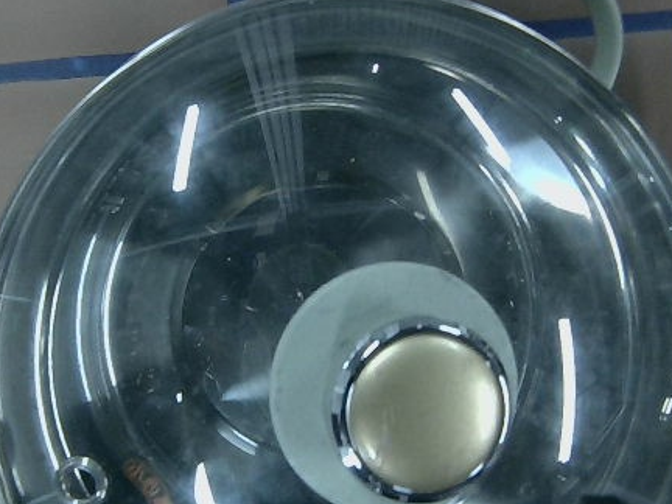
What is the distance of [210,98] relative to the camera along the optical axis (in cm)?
24.5

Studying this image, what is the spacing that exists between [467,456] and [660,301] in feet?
0.387

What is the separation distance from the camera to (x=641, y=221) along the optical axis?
260 mm

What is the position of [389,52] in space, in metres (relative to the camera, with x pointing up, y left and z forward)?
(0.068, -0.018, 0.248)

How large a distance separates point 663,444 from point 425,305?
0.393ft

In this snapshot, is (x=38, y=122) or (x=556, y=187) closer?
(x=556, y=187)

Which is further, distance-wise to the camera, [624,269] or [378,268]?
[624,269]

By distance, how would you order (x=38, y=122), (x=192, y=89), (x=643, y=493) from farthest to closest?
(x=38, y=122), (x=643, y=493), (x=192, y=89)

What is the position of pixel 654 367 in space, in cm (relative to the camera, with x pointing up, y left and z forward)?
(-4.2, -11.5, 26.6)

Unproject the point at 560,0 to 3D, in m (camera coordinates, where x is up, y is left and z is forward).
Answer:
(0.130, -0.116, 0.379)

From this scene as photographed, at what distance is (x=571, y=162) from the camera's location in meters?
0.265

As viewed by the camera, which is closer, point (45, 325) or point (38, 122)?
point (45, 325)

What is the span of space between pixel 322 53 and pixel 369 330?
10.1 centimetres

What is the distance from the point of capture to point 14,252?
22.1cm

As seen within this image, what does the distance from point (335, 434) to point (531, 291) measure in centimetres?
14.0

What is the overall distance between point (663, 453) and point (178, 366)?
0.188 m

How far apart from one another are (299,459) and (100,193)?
0.110 metres

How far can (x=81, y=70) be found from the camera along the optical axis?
0.340 meters

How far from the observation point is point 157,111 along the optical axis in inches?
9.17

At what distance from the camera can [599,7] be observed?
0.867 ft

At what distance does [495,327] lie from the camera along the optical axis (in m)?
0.219

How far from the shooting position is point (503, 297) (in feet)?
1.010

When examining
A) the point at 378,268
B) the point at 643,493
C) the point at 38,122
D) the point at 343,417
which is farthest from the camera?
the point at 38,122
